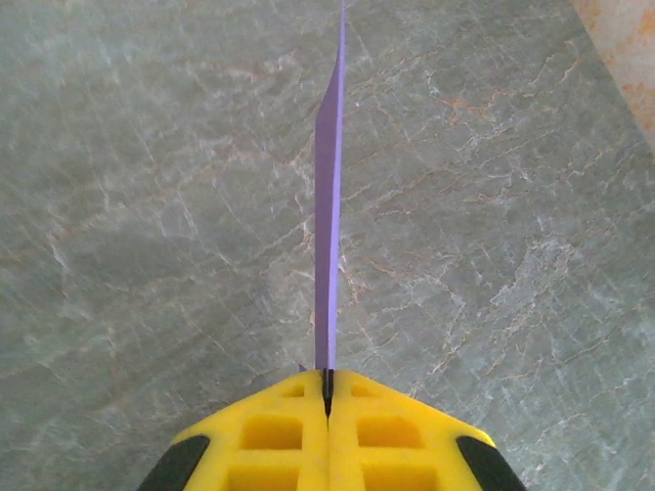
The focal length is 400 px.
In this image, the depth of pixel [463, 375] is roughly 25.5 cm.
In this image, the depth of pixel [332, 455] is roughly 6.1 cm.
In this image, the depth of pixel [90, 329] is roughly 20.4 cm.
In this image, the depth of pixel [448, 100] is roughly 33.0 cm.
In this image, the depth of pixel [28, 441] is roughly 18.3 cm.
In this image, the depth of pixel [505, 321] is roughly 27.7 cm.
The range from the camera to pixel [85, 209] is 22.2 cm.
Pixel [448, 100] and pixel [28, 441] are 34.8 cm apart.
